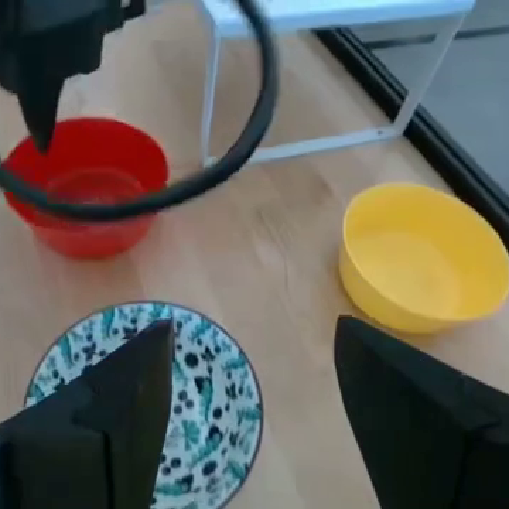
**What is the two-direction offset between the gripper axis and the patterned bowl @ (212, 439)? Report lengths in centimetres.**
It's 0.7 cm to the left and 13.2 cm down.

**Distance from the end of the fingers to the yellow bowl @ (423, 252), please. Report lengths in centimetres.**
Roughly 31.0 cm.

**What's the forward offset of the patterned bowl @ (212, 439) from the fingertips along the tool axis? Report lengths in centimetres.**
That'd be 11.2 cm.

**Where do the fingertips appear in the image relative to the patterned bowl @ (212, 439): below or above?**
The fingertips appear above the patterned bowl @ (212, 439) in the image.

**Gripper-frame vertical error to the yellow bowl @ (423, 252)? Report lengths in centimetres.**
In the gripper's own frame, the vertical correction needed to align with the yellow bowl @ (423, 252) is 7.0 cm down.

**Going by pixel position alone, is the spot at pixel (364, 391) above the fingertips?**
No.

